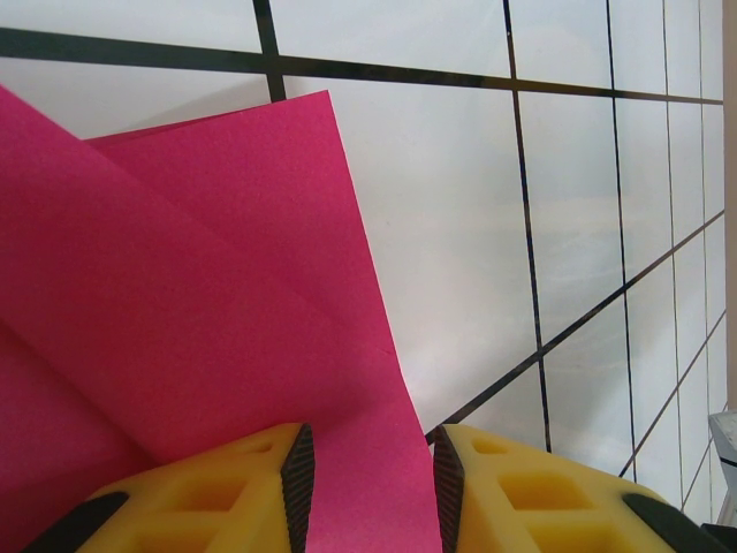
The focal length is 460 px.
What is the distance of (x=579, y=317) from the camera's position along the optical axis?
7.95 inches

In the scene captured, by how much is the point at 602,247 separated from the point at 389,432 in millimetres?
162

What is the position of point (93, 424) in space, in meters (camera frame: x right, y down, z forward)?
(-0.042, 0.022, 0.069)

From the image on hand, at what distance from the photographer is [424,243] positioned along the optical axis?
127 mm

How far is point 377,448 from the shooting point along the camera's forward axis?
109mm

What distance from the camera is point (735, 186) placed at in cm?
45.4

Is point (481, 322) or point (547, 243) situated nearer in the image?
point (481, 322)

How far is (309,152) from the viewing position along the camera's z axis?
0.10 m

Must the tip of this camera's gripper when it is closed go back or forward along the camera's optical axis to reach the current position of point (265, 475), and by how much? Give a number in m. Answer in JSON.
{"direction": "back", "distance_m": 0.026}

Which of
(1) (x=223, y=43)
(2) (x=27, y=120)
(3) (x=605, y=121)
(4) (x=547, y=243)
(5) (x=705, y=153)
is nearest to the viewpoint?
(2) (x=27, y=120)

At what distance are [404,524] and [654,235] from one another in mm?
250

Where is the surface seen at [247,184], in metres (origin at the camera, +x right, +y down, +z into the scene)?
(-0.023, -0.018, 0.086)

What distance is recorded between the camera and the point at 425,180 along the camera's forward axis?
0.13 m

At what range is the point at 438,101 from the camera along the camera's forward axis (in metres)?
0.13

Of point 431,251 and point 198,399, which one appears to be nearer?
point 198,399

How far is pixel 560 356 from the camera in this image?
0.620ft

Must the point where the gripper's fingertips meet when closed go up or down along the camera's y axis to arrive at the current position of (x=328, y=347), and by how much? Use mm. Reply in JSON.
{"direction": "up", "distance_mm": 19}

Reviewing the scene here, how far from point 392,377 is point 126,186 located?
0.235 ft

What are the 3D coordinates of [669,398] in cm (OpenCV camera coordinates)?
(21.0, 8.2, 31.3)

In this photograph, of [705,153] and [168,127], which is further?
[705,153]

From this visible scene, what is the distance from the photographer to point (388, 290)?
0.386ft

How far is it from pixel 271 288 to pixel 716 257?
1.551ft

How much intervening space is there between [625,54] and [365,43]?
0.638 ft

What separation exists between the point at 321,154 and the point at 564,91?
0.446ft

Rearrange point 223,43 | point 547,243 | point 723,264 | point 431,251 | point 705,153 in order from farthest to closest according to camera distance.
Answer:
point 723,264 > point 705,153 > point 547,243 > point 431,251 > point 223,43

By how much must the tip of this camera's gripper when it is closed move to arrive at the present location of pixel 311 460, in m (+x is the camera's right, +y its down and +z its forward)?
(-0.013, 0.003, 0.000)

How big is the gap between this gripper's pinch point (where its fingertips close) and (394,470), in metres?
0.02
